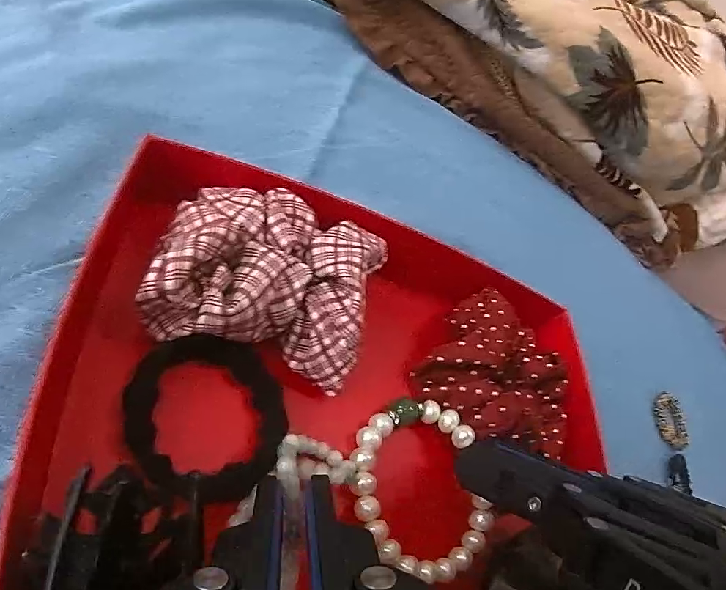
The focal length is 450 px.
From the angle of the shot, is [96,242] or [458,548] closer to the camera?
[96,242]

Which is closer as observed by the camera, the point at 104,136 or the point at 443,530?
the point at 443,530

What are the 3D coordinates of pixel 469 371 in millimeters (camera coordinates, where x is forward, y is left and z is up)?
(187, -46, -31)

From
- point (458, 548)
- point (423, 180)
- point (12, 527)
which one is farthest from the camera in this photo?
point (423, 180)

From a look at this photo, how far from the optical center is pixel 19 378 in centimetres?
10.9

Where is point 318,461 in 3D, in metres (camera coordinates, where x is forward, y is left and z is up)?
(0.145, 0.015, -0.056)

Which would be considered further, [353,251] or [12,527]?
[353,251]

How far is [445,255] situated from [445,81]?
312mm

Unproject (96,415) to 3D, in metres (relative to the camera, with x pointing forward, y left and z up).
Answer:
(0.115, 0.080, -0.034)

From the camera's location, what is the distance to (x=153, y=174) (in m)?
0.16

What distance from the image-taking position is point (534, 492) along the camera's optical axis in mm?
129

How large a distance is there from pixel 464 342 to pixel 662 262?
0.54 metres

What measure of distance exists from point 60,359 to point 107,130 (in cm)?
14.1

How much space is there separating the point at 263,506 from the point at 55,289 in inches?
4.27

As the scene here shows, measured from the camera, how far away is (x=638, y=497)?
0.14m

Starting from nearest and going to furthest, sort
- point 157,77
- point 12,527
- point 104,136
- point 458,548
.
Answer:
1. point 12,527
2. point 458,548
3. point 104,136
4. point 157,77

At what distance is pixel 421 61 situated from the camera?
42.7cm

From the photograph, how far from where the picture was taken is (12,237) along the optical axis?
134 mm

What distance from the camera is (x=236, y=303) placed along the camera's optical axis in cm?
13.3

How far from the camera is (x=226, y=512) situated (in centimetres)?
12.0

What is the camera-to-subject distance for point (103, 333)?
5.15 inches

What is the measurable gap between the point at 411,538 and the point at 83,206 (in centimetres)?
18.6

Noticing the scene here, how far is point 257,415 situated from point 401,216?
163 mm
